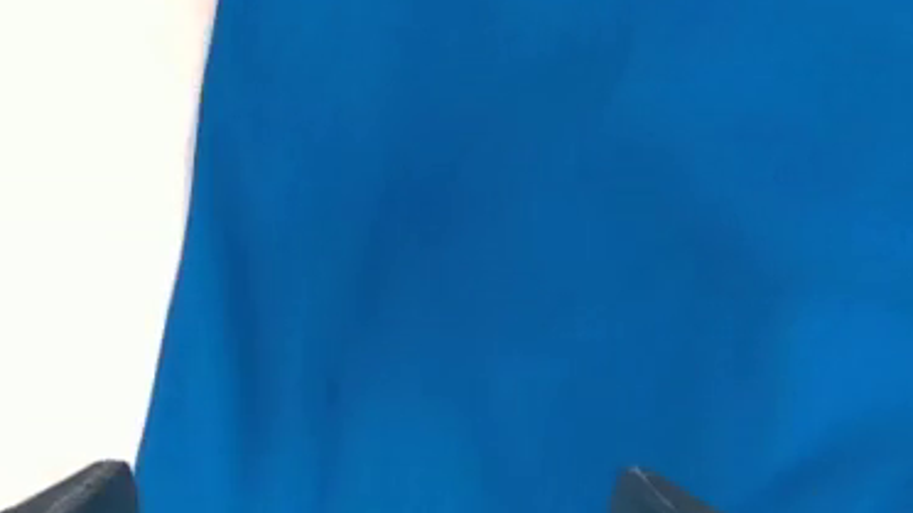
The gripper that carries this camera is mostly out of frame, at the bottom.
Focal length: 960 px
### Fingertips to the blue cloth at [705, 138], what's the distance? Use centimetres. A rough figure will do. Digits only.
18

